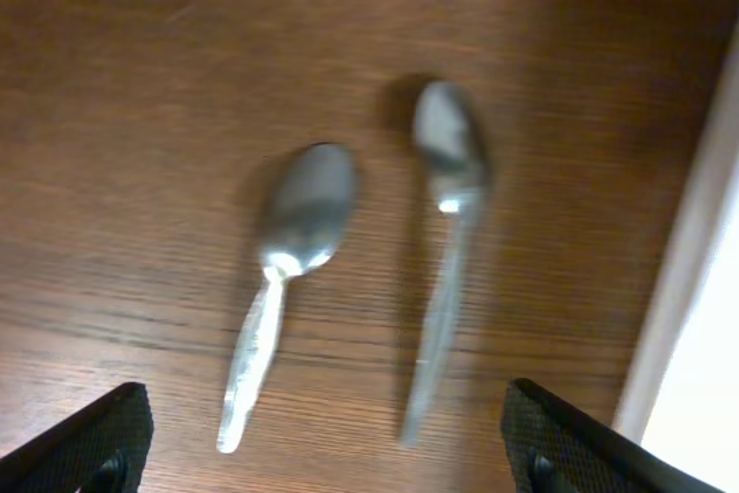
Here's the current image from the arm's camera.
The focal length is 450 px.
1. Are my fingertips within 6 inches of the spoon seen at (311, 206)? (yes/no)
Yes.
